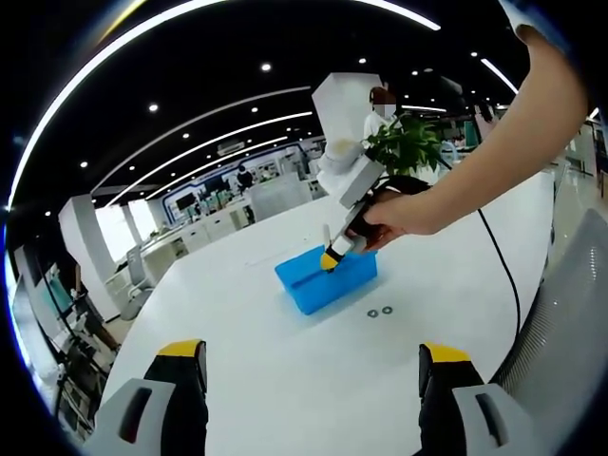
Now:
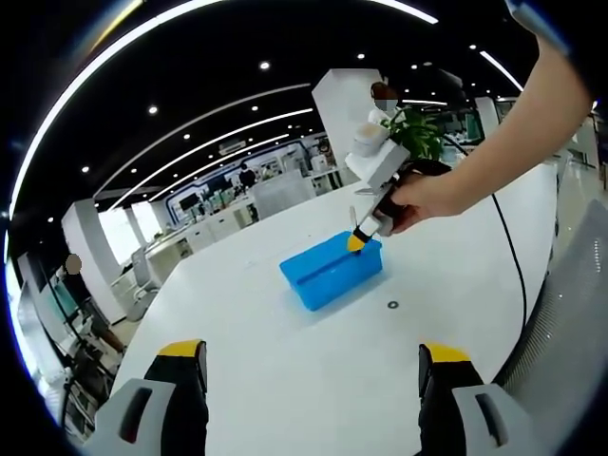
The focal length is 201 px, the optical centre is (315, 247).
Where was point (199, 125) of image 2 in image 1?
[198, 125]
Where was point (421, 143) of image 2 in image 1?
[418, 150]
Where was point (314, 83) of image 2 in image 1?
[315, 86]
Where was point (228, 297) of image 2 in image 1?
[222, 299]
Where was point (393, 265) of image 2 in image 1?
[388, 272]
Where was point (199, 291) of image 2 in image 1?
[193, 291]
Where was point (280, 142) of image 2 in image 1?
[279, 145]
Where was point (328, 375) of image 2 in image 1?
[321, 379]
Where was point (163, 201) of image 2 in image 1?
[160, 200]
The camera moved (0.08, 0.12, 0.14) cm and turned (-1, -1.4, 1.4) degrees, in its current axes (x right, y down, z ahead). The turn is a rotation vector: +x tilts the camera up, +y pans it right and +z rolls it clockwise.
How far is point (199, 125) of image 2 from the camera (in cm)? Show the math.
In image 1: (198, 125)
Lens distortion: too large to triangulate
Depth ≈ 309.7 cm
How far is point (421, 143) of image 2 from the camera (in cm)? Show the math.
In image 1: (418, 150)
Lens distortion: too large to triangulate
Depth ≈ 57.3 cm
